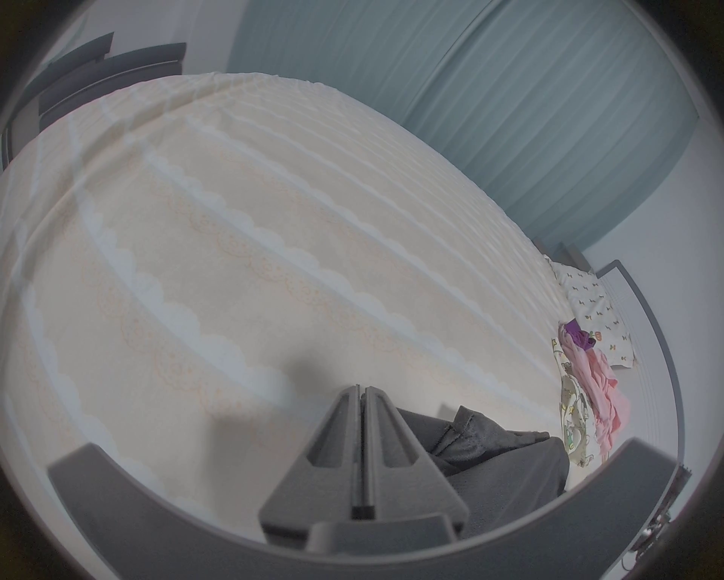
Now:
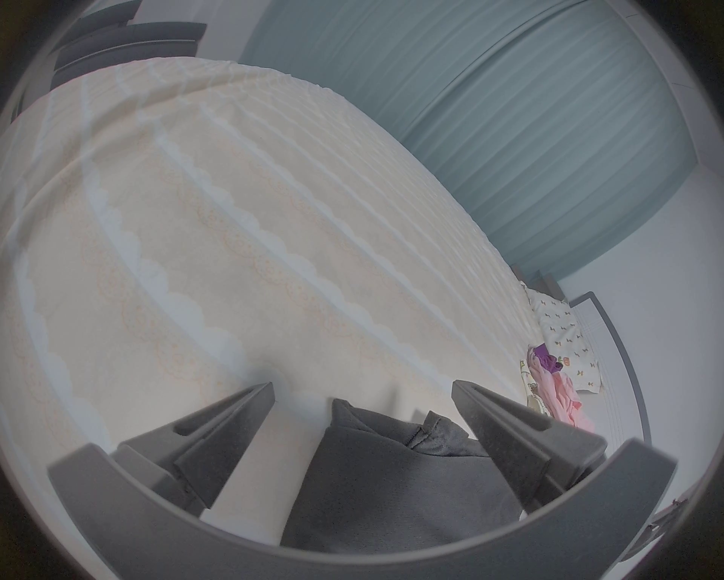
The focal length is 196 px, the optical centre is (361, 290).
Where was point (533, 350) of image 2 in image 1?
[564, 327]
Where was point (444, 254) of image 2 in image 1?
[461, 232]
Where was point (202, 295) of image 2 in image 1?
[198, 301]
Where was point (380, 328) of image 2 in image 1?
[395, 317]
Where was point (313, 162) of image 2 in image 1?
[308, 154]
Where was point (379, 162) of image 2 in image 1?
[380, 146]
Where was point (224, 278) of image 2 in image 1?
[219, 282]
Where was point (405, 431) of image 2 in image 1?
[431, 429]
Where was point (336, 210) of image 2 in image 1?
[336, 198]
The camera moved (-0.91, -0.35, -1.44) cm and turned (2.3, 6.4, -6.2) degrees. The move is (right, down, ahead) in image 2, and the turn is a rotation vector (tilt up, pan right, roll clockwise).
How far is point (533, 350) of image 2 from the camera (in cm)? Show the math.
Same point in image 1: (564, 327)
Lens distortion: too large to triangulate
Depth ≈ 45.6 cm
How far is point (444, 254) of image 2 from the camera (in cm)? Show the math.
Same point in image 1: (461, 232)
Lens distortion: too large to triangulate
Depth ≈ 34.1 cm
